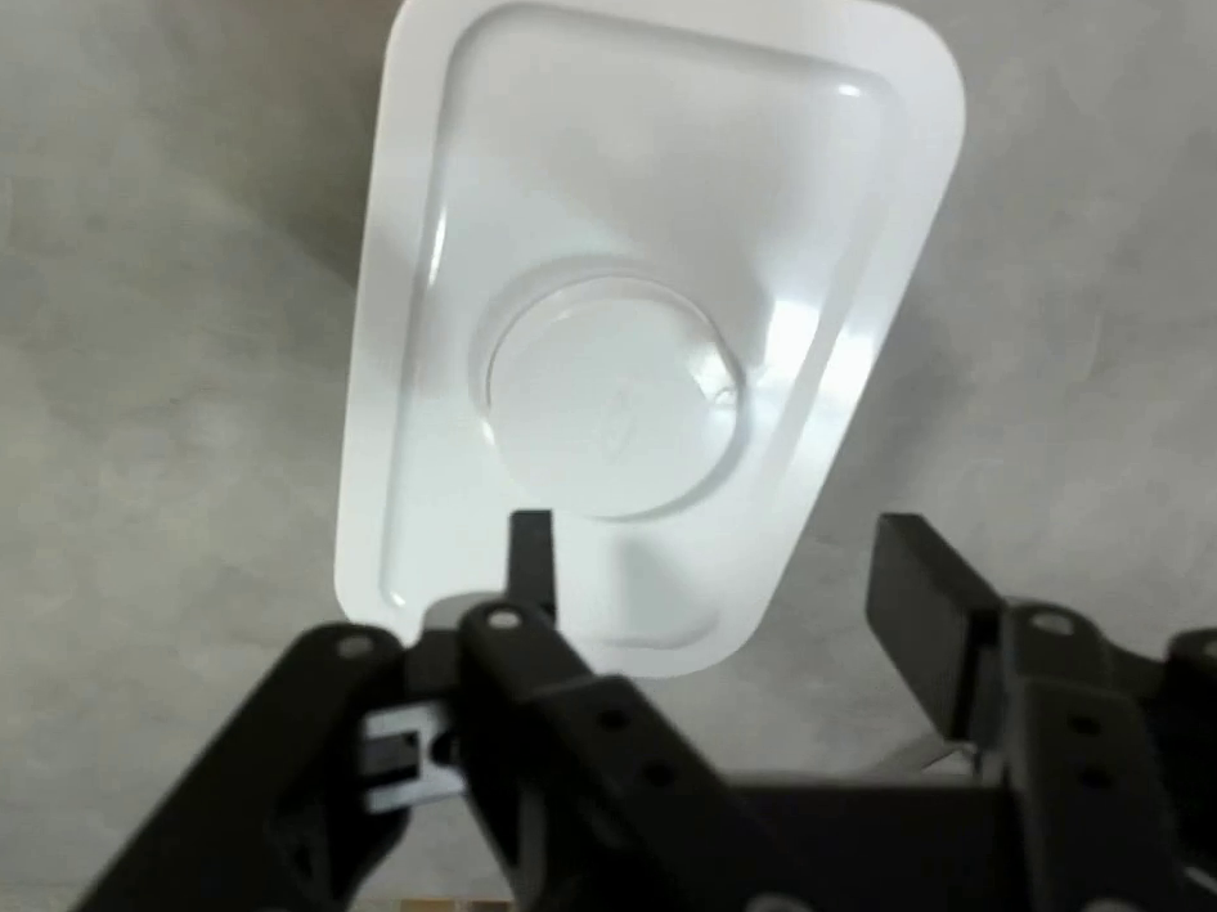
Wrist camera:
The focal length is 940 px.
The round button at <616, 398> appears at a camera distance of 0.193 m.
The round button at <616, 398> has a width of 0.050 m.
